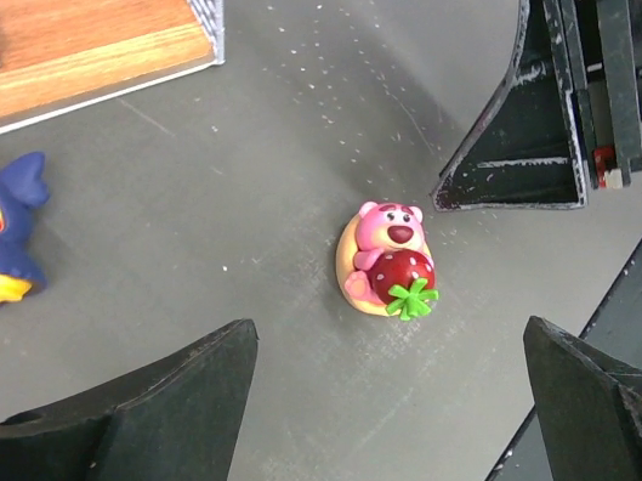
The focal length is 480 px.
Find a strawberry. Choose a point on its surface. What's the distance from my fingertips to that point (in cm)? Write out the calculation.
Where the fingertips would meet: pixel (387, 331), depth ≈ 14.9 cm
Strawberry: pixel (401, 276), depth ≈ 22.6 cm
Ahead = object depth - fingertip depth = 22.6 - 14.9 = 7.7 cm
Right of the fingertips ≈ 0.7 cm
Down from the fingertips ≈ -1.6 cm
Distance = sqrt(ahead^2 + right^2 + down^2) = sqrt(7.7^2 + 0.7^2 + (-1.6)^2) = 7.9 cm
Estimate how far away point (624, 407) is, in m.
0.09
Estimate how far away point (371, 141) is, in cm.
29.2
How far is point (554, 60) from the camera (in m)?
0.18
